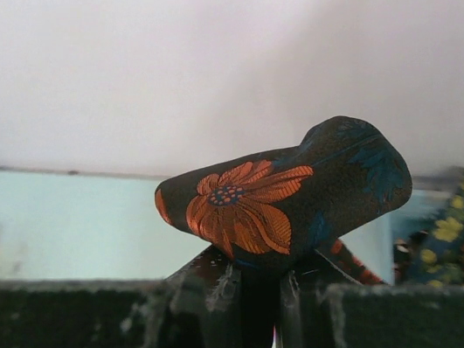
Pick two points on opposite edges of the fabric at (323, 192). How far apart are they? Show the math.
Physical size ≈ 6.1 cm
Edge pixels: (202, 238), (404, 163)
Size in the image = √((404 − 202)² + (238 − 163)²) = 215 px
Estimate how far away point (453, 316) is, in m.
0.033
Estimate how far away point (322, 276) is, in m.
0.083
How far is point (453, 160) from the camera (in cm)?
63.9
